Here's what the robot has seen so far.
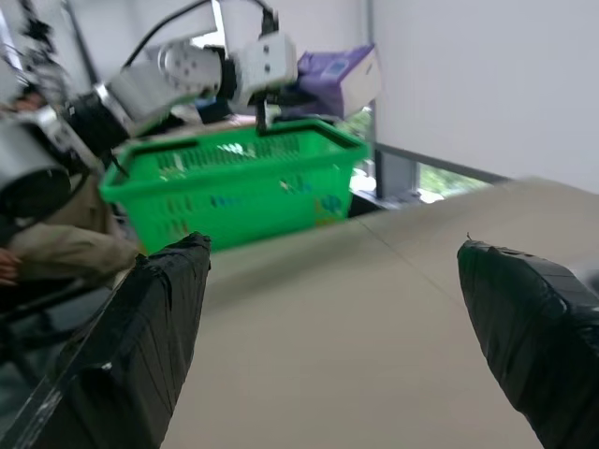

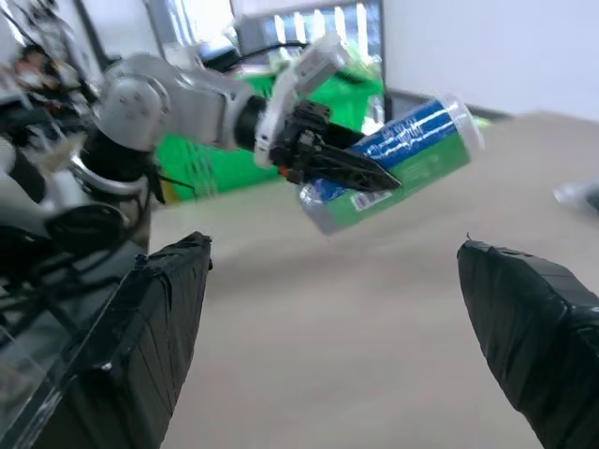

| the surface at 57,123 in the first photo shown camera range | 33.2 centimetres |
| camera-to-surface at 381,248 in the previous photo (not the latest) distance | 49.7 centimetres |
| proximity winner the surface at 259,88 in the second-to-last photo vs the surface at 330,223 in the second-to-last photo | the surface at 259,88 in the second-to-last photo |
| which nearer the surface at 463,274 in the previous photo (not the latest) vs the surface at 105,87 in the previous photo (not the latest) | the surface at 463,274 in the previous photo (not the latest) |
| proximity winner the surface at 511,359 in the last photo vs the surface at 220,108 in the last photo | the surface at 511,359 in the last photo |
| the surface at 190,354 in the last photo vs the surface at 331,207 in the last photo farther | the surface at 331,207 in the last photo |
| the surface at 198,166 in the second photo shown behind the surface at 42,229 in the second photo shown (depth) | 27.2 centimetres |
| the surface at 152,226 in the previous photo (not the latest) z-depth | 54.5 centimetres |
